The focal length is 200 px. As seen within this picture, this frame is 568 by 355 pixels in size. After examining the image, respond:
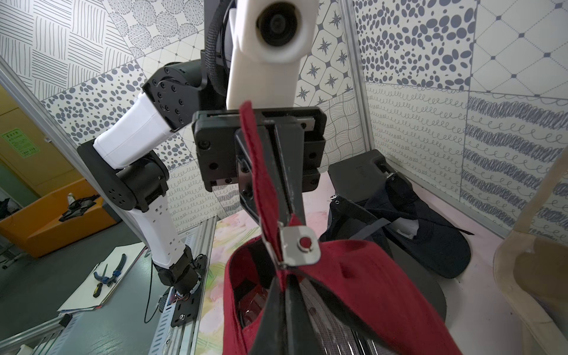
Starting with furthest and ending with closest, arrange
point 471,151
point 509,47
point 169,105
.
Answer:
point 471,151
point 509,47
point 169,105

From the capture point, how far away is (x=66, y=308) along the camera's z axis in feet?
2.320

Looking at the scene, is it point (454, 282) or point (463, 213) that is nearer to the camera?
point (454, 282)

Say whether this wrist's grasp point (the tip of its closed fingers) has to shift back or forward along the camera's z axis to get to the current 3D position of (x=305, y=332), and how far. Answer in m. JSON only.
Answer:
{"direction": "back", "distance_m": 0.031}

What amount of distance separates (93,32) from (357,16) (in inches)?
31.24

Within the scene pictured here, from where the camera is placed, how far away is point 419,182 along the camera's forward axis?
2.055 ft

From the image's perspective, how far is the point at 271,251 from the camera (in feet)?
0.295

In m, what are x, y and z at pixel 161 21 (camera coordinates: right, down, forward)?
(-0.354, -0.419, 0.585)

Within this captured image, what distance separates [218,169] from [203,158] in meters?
0.015

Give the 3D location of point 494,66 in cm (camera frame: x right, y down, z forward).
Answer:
(37.3, -17.4, 34.5)

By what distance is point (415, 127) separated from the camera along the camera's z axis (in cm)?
58.2

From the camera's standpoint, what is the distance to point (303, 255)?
0.087 metres

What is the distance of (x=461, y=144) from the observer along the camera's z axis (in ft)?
1.513

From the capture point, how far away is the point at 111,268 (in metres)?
0.814

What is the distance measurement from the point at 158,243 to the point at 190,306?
0.216 m

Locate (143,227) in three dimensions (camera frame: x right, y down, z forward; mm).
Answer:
(-293, 108, 422)

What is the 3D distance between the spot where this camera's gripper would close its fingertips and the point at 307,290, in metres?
0.041

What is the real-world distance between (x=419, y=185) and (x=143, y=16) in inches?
37.28

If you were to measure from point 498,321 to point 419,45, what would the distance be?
52.8cm

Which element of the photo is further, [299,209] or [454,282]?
[454,282]

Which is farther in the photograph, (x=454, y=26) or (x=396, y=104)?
(x=396, y=104)

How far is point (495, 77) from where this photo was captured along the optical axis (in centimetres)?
35.0

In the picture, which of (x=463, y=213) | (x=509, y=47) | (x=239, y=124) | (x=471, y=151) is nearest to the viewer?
(x=239, y=124)

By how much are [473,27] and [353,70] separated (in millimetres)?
410

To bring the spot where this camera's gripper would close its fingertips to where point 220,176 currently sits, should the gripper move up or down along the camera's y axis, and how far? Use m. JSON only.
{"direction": "up", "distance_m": 0.048}

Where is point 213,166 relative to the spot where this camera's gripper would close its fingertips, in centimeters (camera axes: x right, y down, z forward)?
(-5.2, -5.6, 5.6)

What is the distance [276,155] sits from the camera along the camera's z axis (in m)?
0.127
